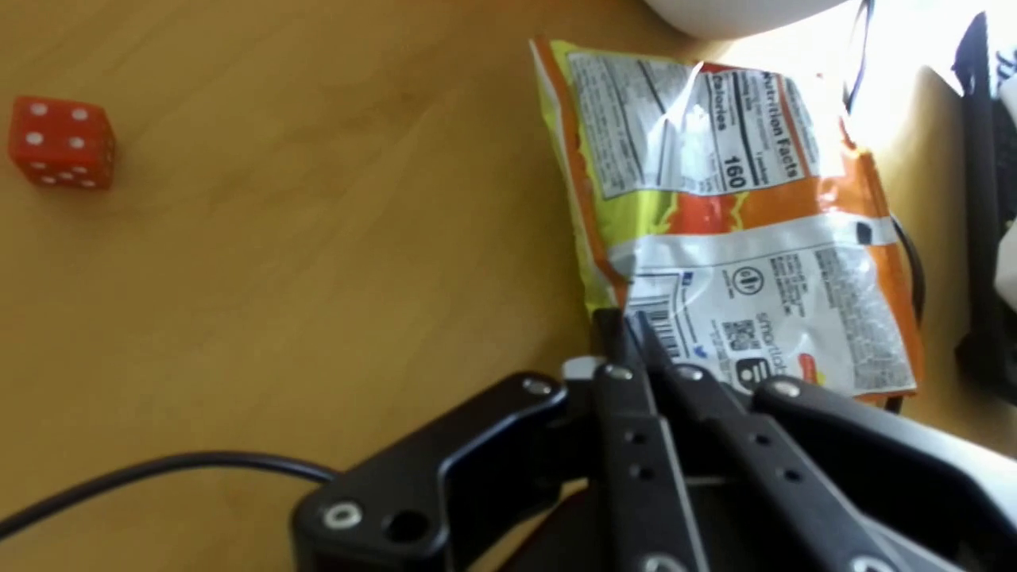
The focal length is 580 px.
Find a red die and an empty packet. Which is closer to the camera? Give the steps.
Red die: pixel (61, 142), depth ≈ 12.6 cm
Empty packet: pixel (740, 214), depth ≈ 17.3 cm
Depths: 12.6 < 17.3
Answer: red die
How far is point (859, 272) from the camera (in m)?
0.17
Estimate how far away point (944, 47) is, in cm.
32.2
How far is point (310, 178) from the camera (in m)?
0.16
